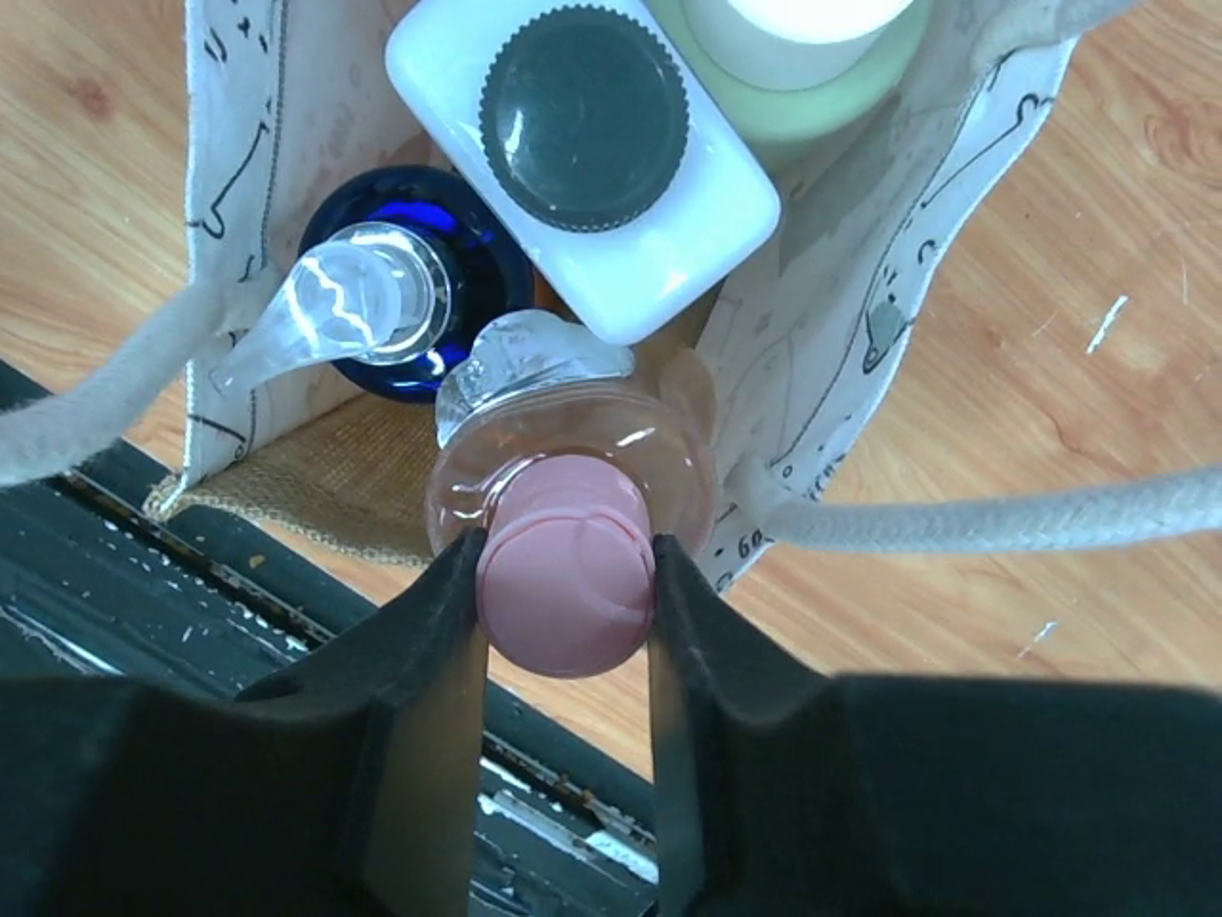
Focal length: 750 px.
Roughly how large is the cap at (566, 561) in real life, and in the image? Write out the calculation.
Physical size ≈ 4.1 cm
Endpoints: (566, 455), (566, 677)
Apparent size = 677 - 455 = 222 px
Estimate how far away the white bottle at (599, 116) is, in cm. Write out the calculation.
Physical size ≈ 4.3 cm
Endpoints: (489, 205), (678, 53)
Apparent size = sqrt((678 - 489)^2 + (205 - 53)^2) = 243 px
Depth = focal length * physical size / apparent size = 750 * 4.3 / 243 = 13.3 cm
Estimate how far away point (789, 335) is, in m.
0.22
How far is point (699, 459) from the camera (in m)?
0.16
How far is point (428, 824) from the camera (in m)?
0.09
